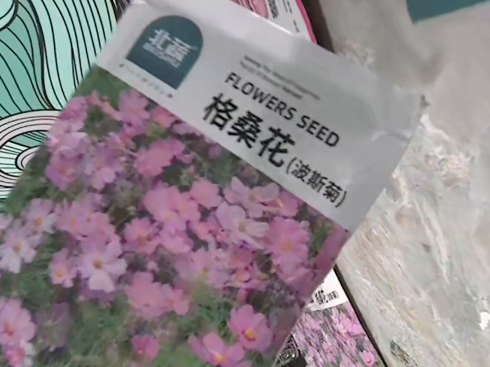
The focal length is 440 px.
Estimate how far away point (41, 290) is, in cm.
14.2
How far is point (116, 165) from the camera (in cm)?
14.5
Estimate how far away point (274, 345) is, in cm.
12.8
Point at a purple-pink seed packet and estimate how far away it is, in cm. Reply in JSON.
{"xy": [158, 226], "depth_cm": 13.8}
